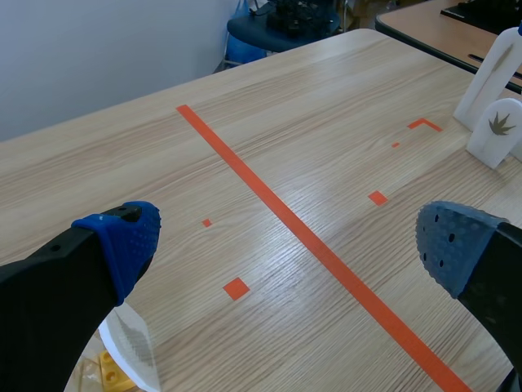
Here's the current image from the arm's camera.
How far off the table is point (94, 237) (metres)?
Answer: 0.234m
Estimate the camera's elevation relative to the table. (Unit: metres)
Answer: 0.306m
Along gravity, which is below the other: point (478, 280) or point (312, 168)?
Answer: point (312, 168)
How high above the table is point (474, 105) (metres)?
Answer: 0.038m
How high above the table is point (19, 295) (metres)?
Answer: 0.245m
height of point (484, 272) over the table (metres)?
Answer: 0.232m
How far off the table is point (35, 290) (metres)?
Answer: 0.242m
